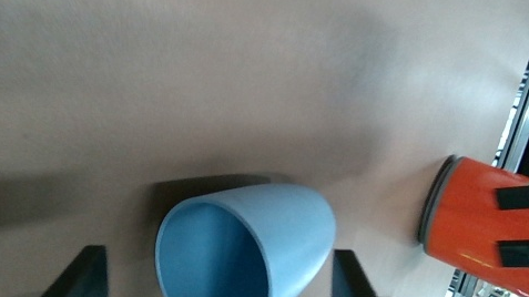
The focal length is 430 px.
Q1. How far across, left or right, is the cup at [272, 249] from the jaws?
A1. Right: 0.022 metres.

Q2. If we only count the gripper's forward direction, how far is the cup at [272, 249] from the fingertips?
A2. ~0.032 metres.

